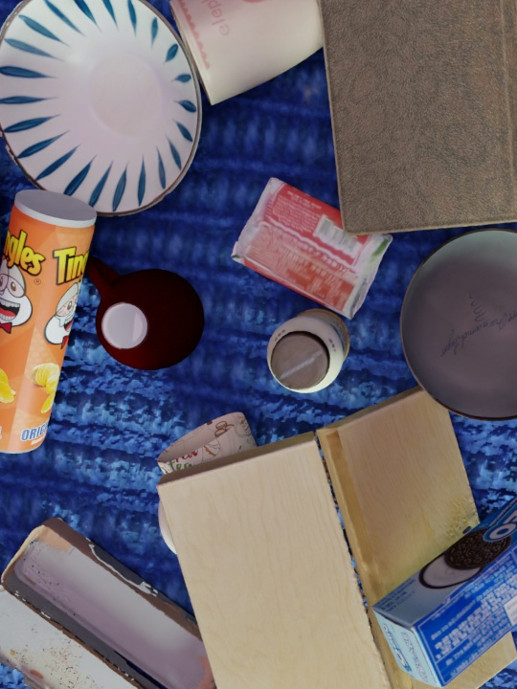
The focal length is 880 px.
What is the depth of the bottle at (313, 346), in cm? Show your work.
Edge pixels: (308, 310), (308, 393)
Actual size ≈ 6.4 cm
Size in pixels = 393 - 310 = 83 px
Depth = focal length * actual size / size in pixels = 880 * 6.4 / 83 = 67.9 cm
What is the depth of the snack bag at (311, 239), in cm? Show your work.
Edge pixels: (249, 217), (374, 280)
Actual size ≈ 11.5 cm
Size in pixels = sqrt((374 - 249)^2 + (280 - 217)^2) = 140 px
Depth = focal length * actual size / size in pixels = 880 * 11.5 / 140 = 72.3 cm
